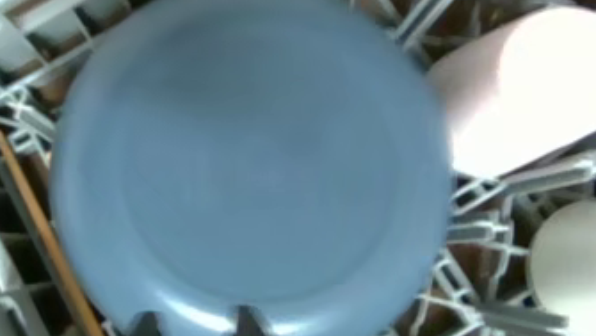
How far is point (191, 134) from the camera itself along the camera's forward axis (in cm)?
24.6

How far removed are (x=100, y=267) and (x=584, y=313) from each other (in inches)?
8.75

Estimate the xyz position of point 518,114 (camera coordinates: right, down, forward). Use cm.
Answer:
(9.5, -2.4, 27.8)

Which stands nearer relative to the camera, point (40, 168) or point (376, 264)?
point (376, 264)

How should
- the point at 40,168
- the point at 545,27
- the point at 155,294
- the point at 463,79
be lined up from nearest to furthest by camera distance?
the point at 155,294
the point at 545,27
the point at 463,79
the point at 40,168

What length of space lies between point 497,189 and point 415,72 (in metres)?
0.122

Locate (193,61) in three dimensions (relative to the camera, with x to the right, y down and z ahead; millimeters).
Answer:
(-47, -47, 250)

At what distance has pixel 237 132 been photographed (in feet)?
0.818

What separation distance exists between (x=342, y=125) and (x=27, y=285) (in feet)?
0.596

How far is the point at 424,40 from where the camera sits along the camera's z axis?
1.217 feet

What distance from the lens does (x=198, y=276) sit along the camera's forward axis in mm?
241

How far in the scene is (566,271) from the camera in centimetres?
30.7

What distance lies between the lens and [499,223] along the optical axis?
1.160ft

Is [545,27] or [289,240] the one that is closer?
[289,240]

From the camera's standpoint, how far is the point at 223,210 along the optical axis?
0.803 ft

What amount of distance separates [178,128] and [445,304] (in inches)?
7.67

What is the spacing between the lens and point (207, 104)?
24.9cm

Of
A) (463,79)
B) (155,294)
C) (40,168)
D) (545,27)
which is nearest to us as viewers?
(155,294)

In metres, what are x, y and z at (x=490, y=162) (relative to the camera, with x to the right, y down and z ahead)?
(0.100, -0.003, 0.334)

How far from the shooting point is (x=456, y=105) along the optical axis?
0.310m

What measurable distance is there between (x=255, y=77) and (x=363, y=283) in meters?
0.099

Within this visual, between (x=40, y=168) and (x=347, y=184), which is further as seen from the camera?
(x=40, y=168)

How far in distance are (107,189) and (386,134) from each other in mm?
123
